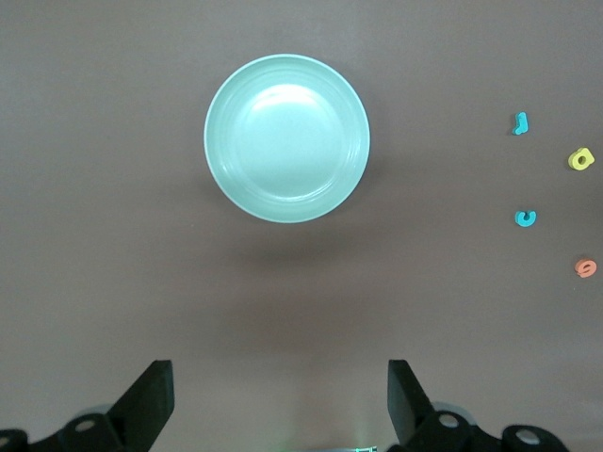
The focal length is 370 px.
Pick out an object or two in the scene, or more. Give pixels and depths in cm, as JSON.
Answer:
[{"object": "green plate", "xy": [287, 137], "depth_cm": 45.1}]

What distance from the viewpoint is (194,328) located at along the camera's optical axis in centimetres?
53.9

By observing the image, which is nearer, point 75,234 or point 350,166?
point 350,166

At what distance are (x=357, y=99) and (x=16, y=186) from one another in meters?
0.446

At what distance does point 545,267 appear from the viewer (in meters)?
0.522

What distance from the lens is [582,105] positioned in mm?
451

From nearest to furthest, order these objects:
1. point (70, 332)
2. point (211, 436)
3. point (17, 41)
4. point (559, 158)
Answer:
1. point (17, 41)
2. point (559, 158)
3. point (70, 332)
4. point (211, 436)

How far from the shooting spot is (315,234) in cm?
49.8

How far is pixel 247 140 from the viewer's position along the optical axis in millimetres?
450

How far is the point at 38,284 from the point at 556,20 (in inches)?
29.39

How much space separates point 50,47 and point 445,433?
1.742ft

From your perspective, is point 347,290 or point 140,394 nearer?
point 140,394

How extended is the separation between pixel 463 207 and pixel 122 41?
0.469m

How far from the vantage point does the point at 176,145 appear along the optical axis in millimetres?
456

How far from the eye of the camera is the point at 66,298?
51.9 cm

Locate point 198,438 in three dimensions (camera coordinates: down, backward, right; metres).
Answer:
(0.350, -0.609, -0.178)

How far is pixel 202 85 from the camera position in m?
0.434

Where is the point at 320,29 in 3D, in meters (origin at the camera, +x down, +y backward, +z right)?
(-0.231, -0.418, 0.019)
